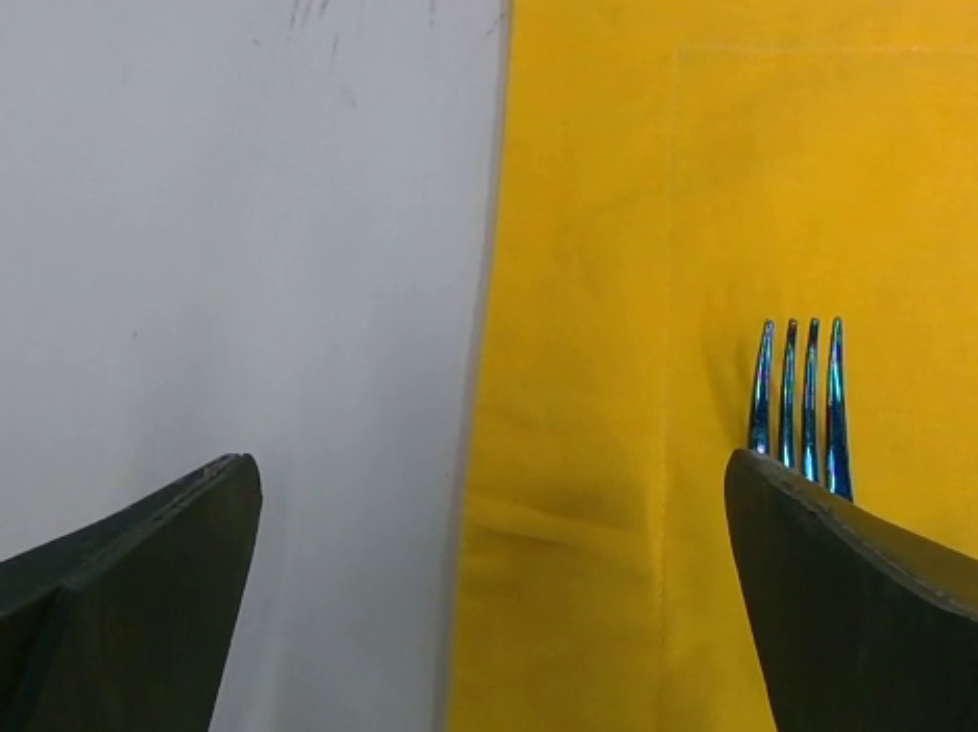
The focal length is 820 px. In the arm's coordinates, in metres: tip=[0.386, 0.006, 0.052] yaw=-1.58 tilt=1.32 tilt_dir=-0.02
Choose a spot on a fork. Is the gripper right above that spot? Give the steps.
Fork: pixel (835, 389)
Going straight down, the gripper lands at: (487, 524)
Gap right in the image: about 0.079 m
Gap up in the image: about 0.030 m
Image right, in the arm's axes = (cos(yaw), sin(yaw)) = (cos(-1.58), sin(-1.58)) = (-0.009, -1.000)
Image up, in the arm's axes = (-sin(yaw), cos(yaw)) = (1.000, -0.009)
Move = gap right * image right + gap up * image up = 0.079 * (-0.009, -1.000) + 0.030 * (1.000, -0.009) = (0.029, -0.079) m
New position = tip + move = (0.386, 0.006) + (0.029, -0.079) = (0.415, -0.073) m
Distance to move = sqrt(0.029^2 + (-0.079)^2) = 0.084 m
Lined up (within 0.02 m)? 0.084 >= 0.02, so no
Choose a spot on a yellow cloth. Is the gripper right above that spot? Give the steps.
Yellow cloth: pixel (881, 136)
Going straight down, the gripper lands at: (487, 524)
Gap right in the image: about 0.107 m
Gap up in the image: about 0.106 m
Image right, in the arm's axes = (cos(yaw), sin(yaw)) = (cos(-1.58), sin(-1.58)) = (-0.009, -1.000)
Image up, in the arm's axes = (-sin(yaw), cos(yaw)) = (1.000, -0.009)
Move = gap right * image right + gap up * image up = 0.107 * (-0.009, -1.000) + 0.106 * (1.000, -0.009) = (0.105, -0.108) m
New position = tip + move = (0.386, 0.006) + (0.105, -0.108) = (0.491, -0.102) m
Distance to move = sqrt(0.105^2 + (-0.108)^2) = 0.151 m
Lined up (within 0.02 m)? 0.151 >= 0.02, so no
